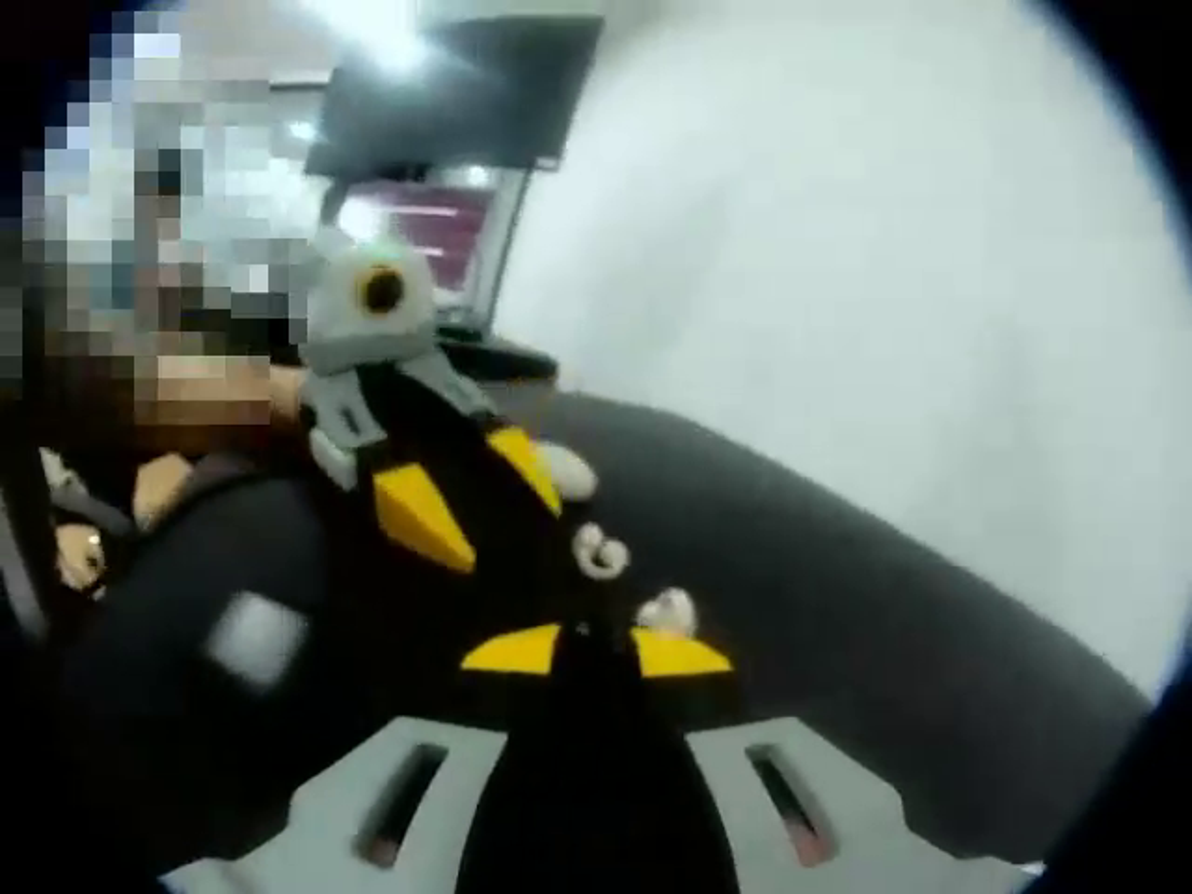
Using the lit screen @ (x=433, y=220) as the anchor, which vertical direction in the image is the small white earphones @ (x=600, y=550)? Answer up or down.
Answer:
Down.
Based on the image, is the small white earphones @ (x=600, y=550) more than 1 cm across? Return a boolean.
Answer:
True
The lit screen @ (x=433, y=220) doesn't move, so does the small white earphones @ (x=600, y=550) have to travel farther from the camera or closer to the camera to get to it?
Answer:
Farther.
